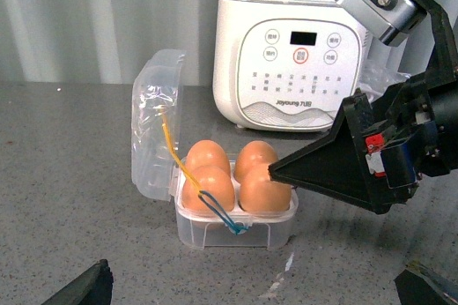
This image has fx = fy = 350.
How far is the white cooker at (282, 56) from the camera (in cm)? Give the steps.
Physical span ≈ 19.1 cm
Endpoints: (216, 56), (365, 56)
Apparent span = 365 − 216 = 149 px
Depth = focal length × physical span ÷ apparent span = 350 × 19.1 ÷ 149 = 44.9 cm
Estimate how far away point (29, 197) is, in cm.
34.4
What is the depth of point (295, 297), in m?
0.251
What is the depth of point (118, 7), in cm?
63.8
